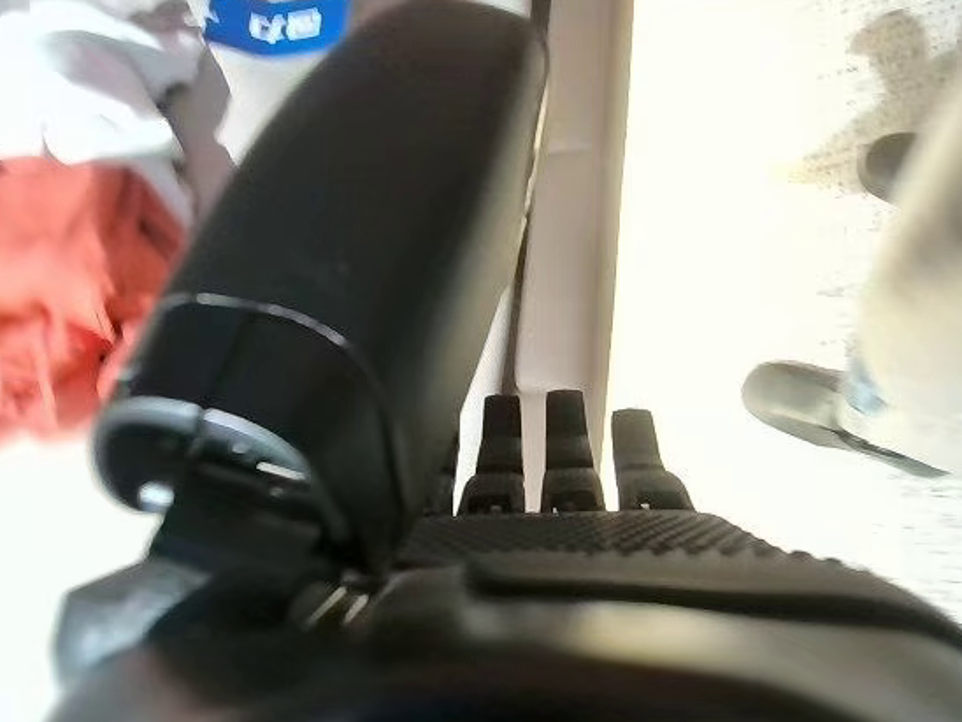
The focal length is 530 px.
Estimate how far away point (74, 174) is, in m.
0.299
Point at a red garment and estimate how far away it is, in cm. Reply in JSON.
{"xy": [76, 241], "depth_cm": 29.0}
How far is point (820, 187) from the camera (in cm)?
61.3
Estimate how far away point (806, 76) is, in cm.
63.2
